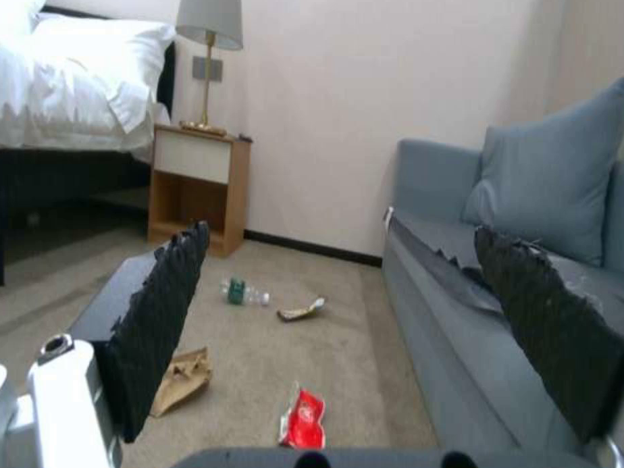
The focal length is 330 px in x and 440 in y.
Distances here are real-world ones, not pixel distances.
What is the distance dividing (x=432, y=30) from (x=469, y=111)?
15.70 inches

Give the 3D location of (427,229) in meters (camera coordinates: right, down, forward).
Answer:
(0.420, -0.011, 1.184)

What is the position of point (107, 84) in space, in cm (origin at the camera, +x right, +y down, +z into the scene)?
(-82.1, -44.9, 132.1)

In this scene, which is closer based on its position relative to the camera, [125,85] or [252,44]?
[125,85]

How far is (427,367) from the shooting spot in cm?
87.5

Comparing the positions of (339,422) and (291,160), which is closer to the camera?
(339,422)

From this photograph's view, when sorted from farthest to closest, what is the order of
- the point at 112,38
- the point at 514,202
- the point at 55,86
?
1. the point at 112,38
2. the point at 514,202
3. the point at 55,86

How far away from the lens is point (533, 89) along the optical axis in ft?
5.914

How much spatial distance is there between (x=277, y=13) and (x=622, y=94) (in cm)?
158.8

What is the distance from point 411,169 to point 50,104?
154.5 centimetres

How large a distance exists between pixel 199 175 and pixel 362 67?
1.008 meters

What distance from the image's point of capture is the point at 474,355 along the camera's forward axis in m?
0.573

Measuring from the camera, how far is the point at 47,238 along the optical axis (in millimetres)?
1465

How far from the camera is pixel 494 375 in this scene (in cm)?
50.4

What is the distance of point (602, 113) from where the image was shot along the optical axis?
1.137 meters

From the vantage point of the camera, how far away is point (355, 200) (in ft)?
6.418

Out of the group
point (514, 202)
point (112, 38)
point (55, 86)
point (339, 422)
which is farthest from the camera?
point (112, 38)

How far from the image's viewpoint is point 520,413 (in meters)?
0.452

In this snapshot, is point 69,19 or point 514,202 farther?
point 69,19

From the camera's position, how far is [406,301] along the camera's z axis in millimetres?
1183

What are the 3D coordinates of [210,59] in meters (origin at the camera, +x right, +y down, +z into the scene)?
(-0.517, -0.668, 1.676)

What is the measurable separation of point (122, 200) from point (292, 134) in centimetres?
109.6

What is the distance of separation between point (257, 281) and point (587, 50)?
5.715 ft
